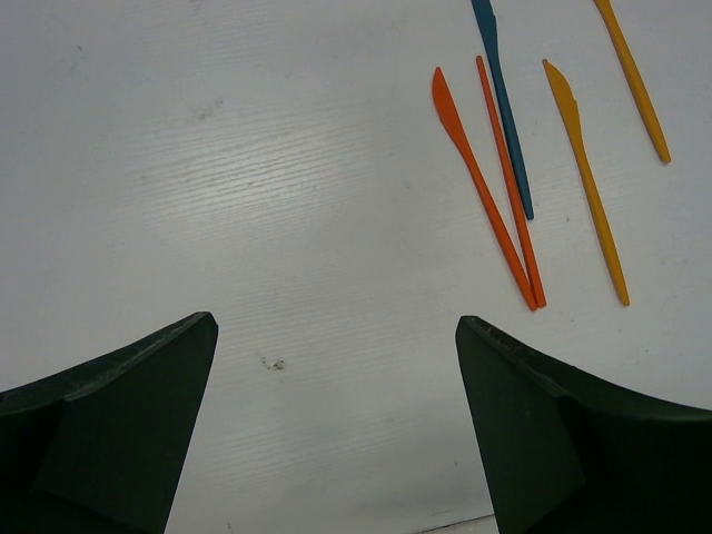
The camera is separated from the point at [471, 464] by 302 mm.
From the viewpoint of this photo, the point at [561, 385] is 84 mm away.
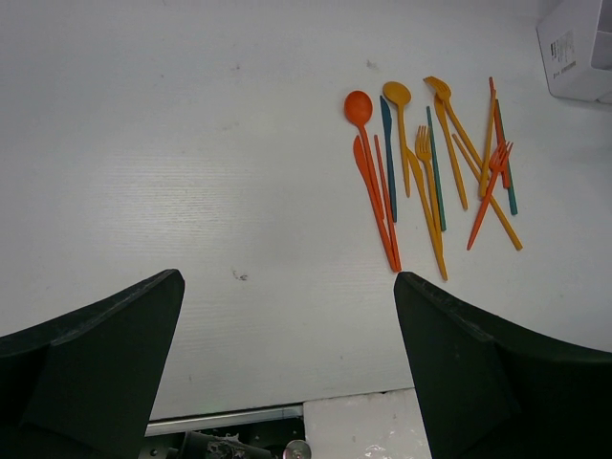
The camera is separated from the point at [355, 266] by 452 mm.
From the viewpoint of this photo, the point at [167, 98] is 450 mm away.
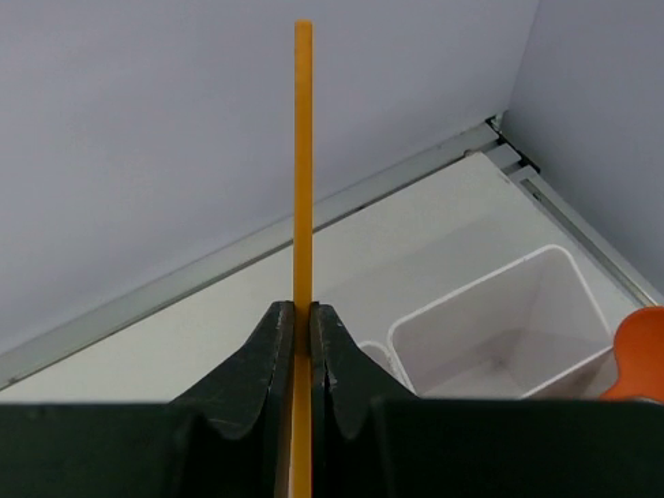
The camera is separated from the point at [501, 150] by 476 mm.
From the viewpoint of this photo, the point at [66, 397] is 353 mm away.
